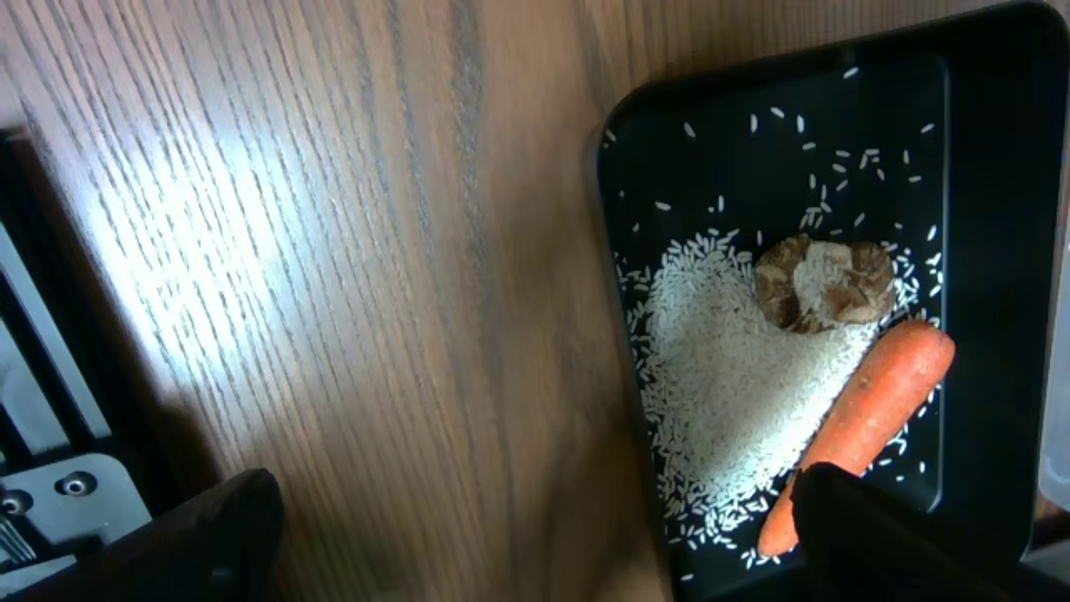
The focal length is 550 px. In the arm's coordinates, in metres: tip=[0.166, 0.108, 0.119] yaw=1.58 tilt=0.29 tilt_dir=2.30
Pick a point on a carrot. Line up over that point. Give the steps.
Carrot: pixel (905, 367)
Going straight down, the gripper lands at: (464, 300)
Error right in the image ≈ 0.192 m
Error up in the image ≈ -0.032 m
Image right, in the arm's axes = (cos(yaw), sin(yaw)) = (cos(1.58), sin(1.58)) = (-0.009, 1.000)
Image up, in the arm's axes = (-sin(yaw), cos(yaw)) = (-1.000, -0.009)
Move = error right × image right + error up × image up = 0.192 × (-0.009, 1.000) + (-0.032) × (-1.000, -0.009) = (0.030, 0.192) m
New position = tip + move = (0.166, 0.108) + (0.030, 0.192) = (0.196, 0.300) m
Length of the move = √(0.030² + 0.192²) = 0.194 m
Lined up to begin with (within 0.02 m)? 0.194 ≥ 0.02, so no
